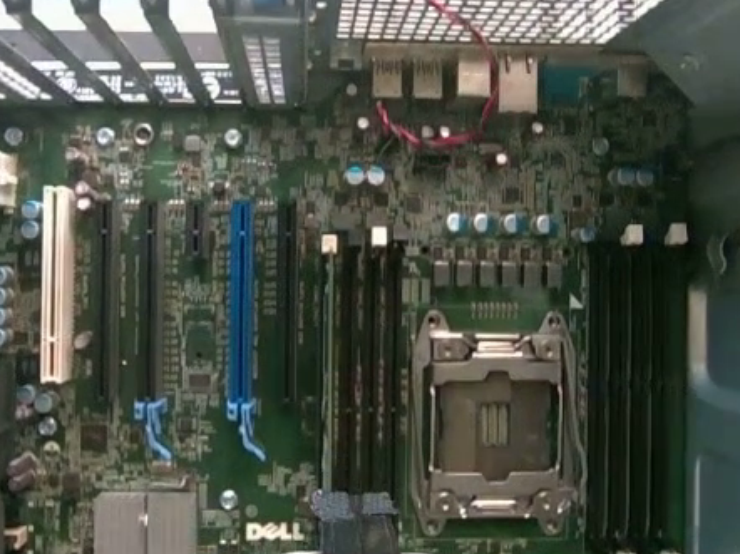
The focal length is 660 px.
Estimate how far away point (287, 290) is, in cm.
29.9
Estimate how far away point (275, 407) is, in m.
0.306
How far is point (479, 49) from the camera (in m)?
0.278
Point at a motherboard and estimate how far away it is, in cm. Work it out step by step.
Pixel: (267, 312)
Endpoints: (12, 353), (684, 341)
Size in the image = √((684 - 12)² + (353 - 341)²) = 672 px
Real size ≈ 31.5 cm
Distance from the camera = focal length × real size / size in the image = 660 × 31.5 / 672 = 30.9 cm
